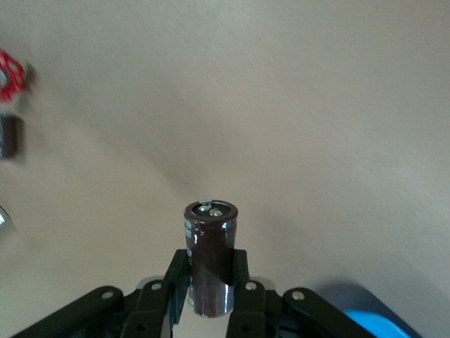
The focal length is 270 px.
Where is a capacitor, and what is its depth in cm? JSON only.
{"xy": [210, 257], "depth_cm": 14.2}
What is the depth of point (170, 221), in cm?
28.1
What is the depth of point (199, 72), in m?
0.237
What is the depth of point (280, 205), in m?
0.254
